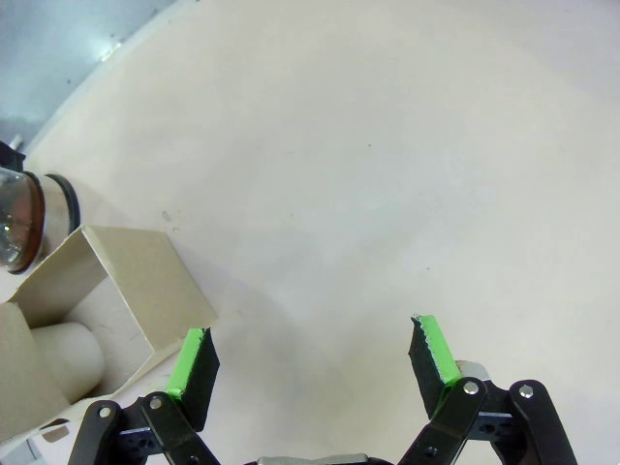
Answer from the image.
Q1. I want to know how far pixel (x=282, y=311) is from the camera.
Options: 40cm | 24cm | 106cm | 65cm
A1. 24cm

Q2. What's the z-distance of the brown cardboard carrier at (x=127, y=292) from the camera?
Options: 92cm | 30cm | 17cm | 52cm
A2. 17cm

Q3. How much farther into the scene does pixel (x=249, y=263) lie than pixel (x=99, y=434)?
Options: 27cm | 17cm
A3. 17cm

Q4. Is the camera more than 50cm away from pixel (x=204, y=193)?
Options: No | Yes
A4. No

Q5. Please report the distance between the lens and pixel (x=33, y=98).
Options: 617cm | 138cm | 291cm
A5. 138cm

